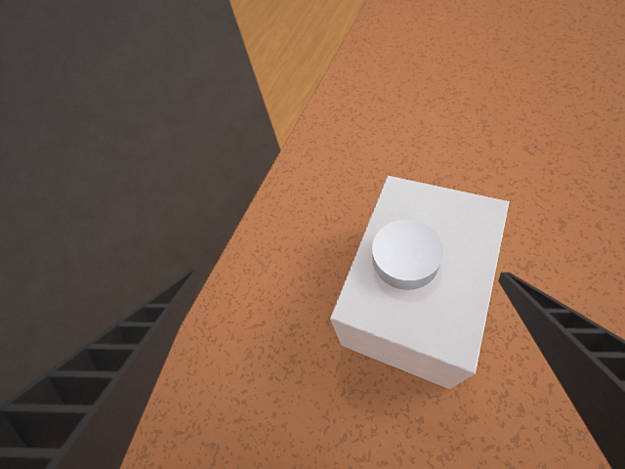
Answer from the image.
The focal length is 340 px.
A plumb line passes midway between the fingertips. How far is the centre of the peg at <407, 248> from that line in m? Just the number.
0.040
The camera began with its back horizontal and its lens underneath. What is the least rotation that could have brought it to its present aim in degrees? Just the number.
32
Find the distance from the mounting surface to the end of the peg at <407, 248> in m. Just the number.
0.012
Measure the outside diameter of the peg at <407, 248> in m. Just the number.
0.034
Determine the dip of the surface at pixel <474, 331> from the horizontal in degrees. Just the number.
0
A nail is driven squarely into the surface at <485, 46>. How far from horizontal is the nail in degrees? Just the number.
90
